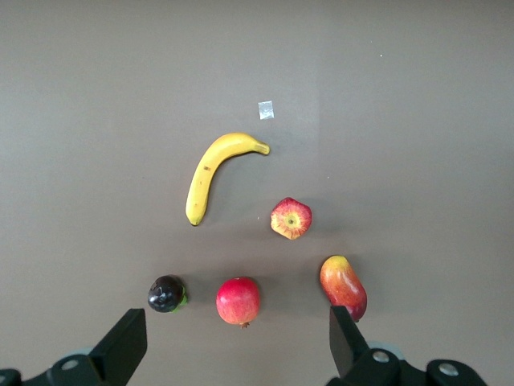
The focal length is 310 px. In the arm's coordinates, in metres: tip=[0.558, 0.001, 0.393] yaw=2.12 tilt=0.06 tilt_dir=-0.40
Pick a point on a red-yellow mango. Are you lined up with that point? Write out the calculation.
Red-yellow mango: at (344, 287)
Going straight down, the gripper lands at: (264, 204)
Offset right in the picture ≈ 0.133 m
Offset up in the picture ≈ -0.134 m
Picture right, in the arm's axes = (cos(yaw), sin(yaw)) = (cos(2.12), sin(2.12)) = (-0.522, 0.853)
Picture up, in the arm's axes = (-sin(yaw), cos(yaw)) = (-0.853, -0.522)
Move = offset right · picture right + offset up · picture up = 0.133 · (-0.522, 0.853) + (-0.134) · (-0.853, -0.522) = (0.045, 0.183) m
Goal = tip + move = (0.558, 0.001) + (0.045, 0.183) = (0.603, 0.184) m
Length of the move = √(0.045² + 0.183²) = 0.188 m
Lined up (within 0.02 m)? 0.188 ≥ 0.02, so no
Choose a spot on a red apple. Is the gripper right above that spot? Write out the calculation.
Red apple: at (291, 217)
Going straight down, the gripper lands at: (264, 204)
Offset right in the picture ≈ 0.045 m
Offset up in the picture ≈ -0.013 m
Picture right, in the arm's axes = (cos(yaw), sin(yaw)) = (cos(2.12), sin(2.12)) = (-0.522, 0.853)
Picture up, in the arm's axes = (-sin(yaw), cos(yaw)) = (-0.853, -0.522)
Move = offset right · picture right + offset up · picture up = 0.045 · (-0.522, 0.853) + (-0.013) · (-0.853, -0.522) = (-0.012, 0.045) m
Goal = tip + move = (0.558, 0.001) + (-0.012, 0.045) = (0.546, 0.046) m
Length of the move = √((-0.012)² + 0.045²) = 0.047 m
Lined up (within 0.02 m)? 0.047 ≥ 0.02, so no
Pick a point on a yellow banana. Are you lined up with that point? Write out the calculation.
Yellow banana: at (212, 173)
Going straight down, the gripper lands at: (264, 204)
Offset right in the picture ≈ -0.086 m
Offset up in the picture ≈ 0.059 m
Picture right, in the arm's axes = (cos(yaw), sin(yaw)) = (cos(2.12), sin(2.12)) = (-0.522, 0.853)
Picture up, in the arm's axes = (-sin(yaw), cos(yaw)) = (-0.853, -0.522)
Move = offset right · picture right + offset up · picture up = -0.086 · (-0.522, 0.853) + 0.059 · (-0.853, -0.522) = (-0.005, -0.104) m
Goal = tip + move = (0.558, 0.001) + (-0.005, -0.104) = (0.553, -0.103) m
Length of the move = √((-0.005)² + (-0.104)²) = 0.104 m
Lined up (within 0.02 m)? 0.104 ≥ 0.02, so no
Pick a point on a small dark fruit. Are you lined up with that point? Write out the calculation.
Small dark fruit: at (166, 294)
Going straight down, the gripper lands at: (264, 204)
Offset right in the picture ≈ -0.169 m
Offset up in the picture ≈ -0.148 m
Picture right, in the arm's axes = (cos(yaw), sin(yaw)) = (cos(2.12), sin(2.12)) = (-0.522, 0.853)
Picture up, in the arm's axes = (-sin(yaw), cos(yaw)) = (-0.853, -0.522)
Move = offset right · picture right + offset up · picture up = -0.169 · (-0.522, 0.853) + (-0.148) · (-0.853, -0.522) = (0.214, -0.067) m
Goal = tip + move = (0.558, 0.001) + (0.214, -0.067) = (0.772, -0.066) m
Length of the move = √(0.214² + (-0.067)²) = 0.224 m
Lined up (within 0.02 m)? 0.224 ≥ 0.02, so no
